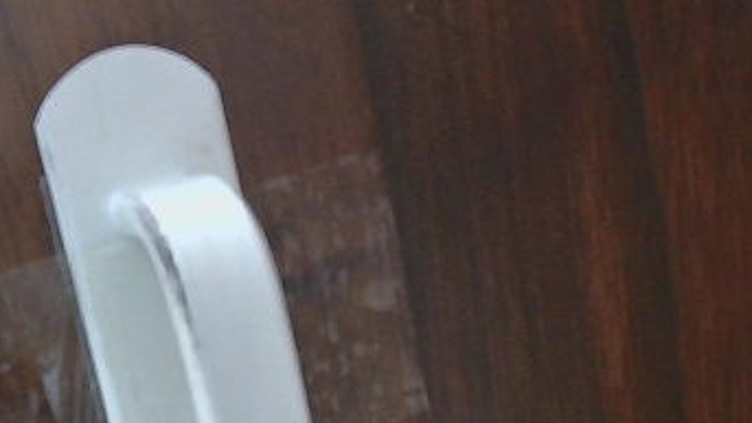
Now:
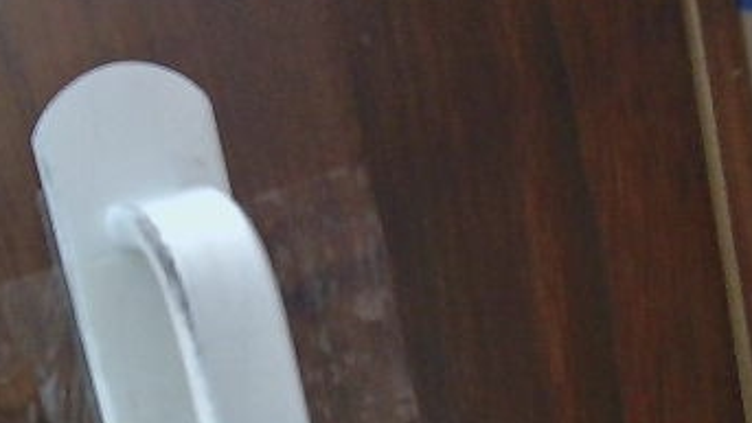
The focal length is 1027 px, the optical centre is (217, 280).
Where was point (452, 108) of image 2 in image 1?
[505, 84]
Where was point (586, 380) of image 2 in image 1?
[646, 384]
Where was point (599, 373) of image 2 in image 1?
[661, 377]
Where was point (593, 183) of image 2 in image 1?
[659, 168]
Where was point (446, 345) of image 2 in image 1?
[493, 345]
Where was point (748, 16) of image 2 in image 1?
out of view
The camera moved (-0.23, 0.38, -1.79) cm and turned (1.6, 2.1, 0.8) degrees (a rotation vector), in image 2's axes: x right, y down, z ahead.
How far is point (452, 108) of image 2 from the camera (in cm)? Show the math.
In image 1: (505, 84)
Lens distortion: small
Without the rotation = (505, 84) rotated by (-1.6, -2.1, -0.8) degrees = (461, 112)
Shift in x = 461 - 452 = 9 px, too small to triangulate
Estimated depth ≈ 21.8 cm
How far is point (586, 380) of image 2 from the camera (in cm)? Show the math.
In image 1: (646, 384)
Lens distortion: small
Without the rotation = (646, 384) rotated by (-1.6, -2.1, -0.8) degrees = (605, 406)
Shift in y = 406 - 380 = 26 px
Pixels from centre = 406 - 280 = 126 px
Depth = (focal length × move down - pixels from centre × move ahead) / shift = (1027 × 0.38 - 126 × (-1.79)) / 26 = (390.26 - (-225.54)) / 26 = 615.8 / 26 = 23.7 cm
